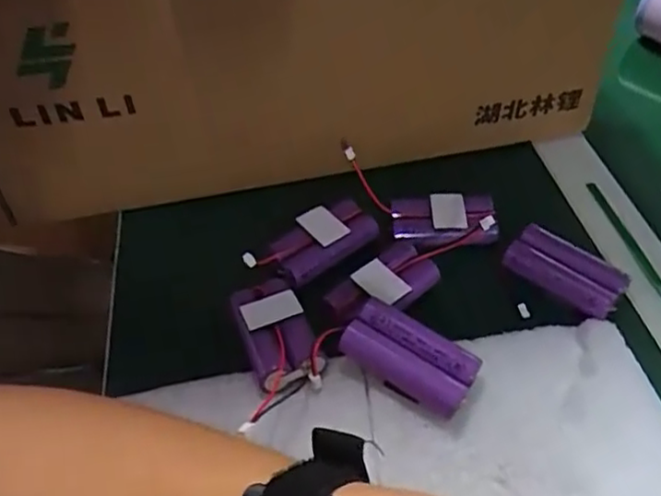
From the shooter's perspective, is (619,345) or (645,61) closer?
(619,345)

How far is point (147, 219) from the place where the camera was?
17.89 inches

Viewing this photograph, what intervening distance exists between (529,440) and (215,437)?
148 mm

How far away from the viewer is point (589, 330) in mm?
358

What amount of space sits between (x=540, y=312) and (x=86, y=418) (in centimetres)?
24.1

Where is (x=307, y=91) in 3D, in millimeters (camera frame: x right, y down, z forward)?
(-17, -115, 478)

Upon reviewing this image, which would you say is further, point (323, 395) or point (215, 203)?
point (215, 203)

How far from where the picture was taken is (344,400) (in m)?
0.34

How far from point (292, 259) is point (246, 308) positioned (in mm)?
46

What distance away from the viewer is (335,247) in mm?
398

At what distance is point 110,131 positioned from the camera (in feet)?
1.27

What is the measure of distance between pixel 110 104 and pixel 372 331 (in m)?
0.20

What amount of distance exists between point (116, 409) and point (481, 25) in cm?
39.4

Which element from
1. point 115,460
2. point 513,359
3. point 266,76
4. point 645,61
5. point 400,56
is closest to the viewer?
point 115,460

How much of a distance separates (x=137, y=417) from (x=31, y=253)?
0.43m

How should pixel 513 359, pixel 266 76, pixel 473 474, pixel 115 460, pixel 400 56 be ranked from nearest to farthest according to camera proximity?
pixel 115 460 < pixel 473 474 < pixel 513 359 < pixel 266 76 < pixel 400 56

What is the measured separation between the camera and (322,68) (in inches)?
17.97

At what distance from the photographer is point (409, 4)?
0.43 metres

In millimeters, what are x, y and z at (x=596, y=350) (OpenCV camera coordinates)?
(140, 54, 348)

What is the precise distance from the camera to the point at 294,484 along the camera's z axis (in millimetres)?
231

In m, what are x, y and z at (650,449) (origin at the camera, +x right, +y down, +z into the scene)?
(0.149, 0.093, 0.308)

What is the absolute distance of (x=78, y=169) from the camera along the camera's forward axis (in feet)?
1.33

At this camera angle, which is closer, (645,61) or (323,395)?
(323,395)
